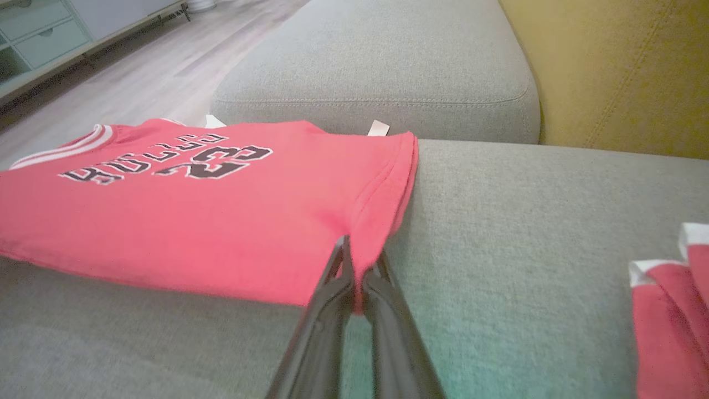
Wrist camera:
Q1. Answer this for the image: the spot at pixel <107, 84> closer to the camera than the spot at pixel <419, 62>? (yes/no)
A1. no

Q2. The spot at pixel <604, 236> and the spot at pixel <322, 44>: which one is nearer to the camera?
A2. the spot at pixel <604, 236>

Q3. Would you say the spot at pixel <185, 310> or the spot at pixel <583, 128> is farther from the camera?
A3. the spot at pixel <583, 128>

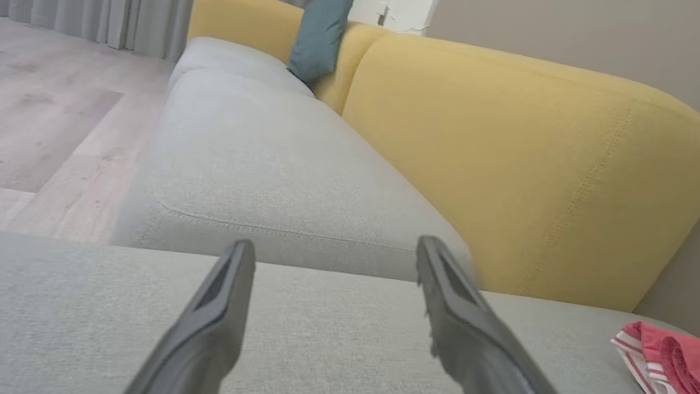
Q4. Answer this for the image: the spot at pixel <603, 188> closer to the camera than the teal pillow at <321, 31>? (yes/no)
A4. yes

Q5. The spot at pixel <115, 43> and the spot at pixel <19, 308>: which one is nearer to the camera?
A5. the spot at pixel <19, 308>

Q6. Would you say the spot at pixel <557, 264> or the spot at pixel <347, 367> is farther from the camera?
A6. the spot at pixel <557, 264>

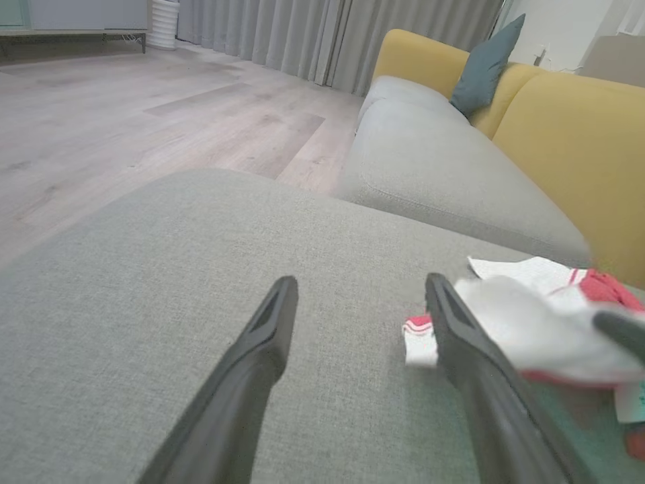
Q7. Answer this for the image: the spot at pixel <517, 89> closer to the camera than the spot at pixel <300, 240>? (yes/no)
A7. no

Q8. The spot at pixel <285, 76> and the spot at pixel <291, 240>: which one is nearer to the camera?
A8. the spot at pixel <291, 240>

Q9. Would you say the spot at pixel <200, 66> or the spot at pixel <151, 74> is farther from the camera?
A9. the spot at pixel <200, 66>

